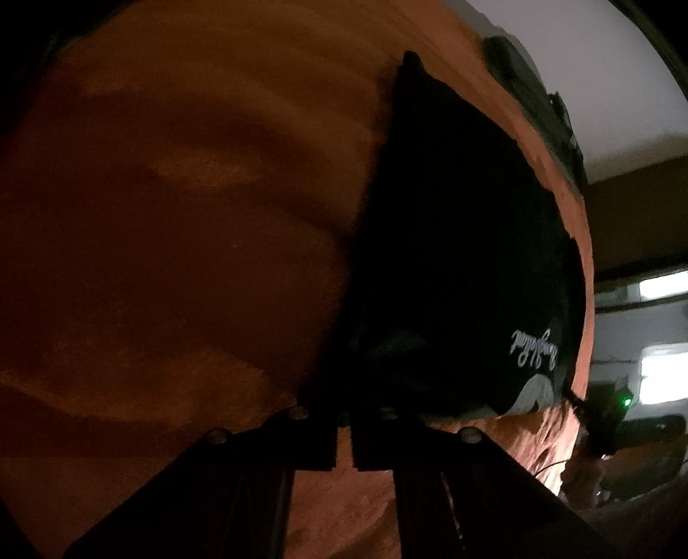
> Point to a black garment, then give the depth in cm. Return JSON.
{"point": [452, 258], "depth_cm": 15.7}
